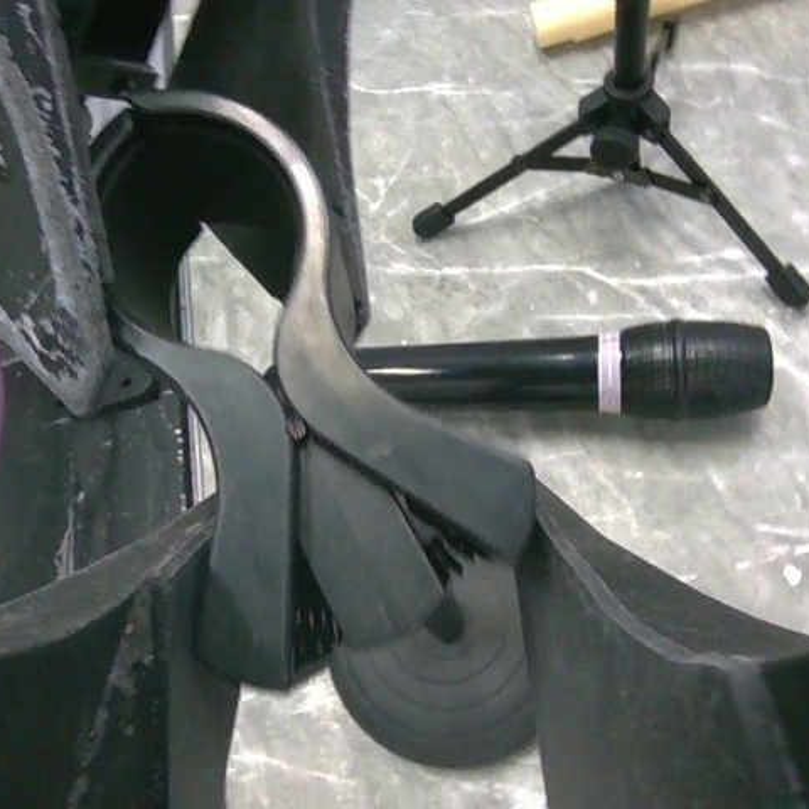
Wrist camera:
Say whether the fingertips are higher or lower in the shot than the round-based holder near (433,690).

The fingertips are higher in the shot.

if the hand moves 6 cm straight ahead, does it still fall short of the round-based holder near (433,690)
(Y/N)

N

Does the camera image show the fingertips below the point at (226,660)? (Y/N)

N.

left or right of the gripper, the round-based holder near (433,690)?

Relative to my fingers, the round-based holder near (433,690) is on my right.

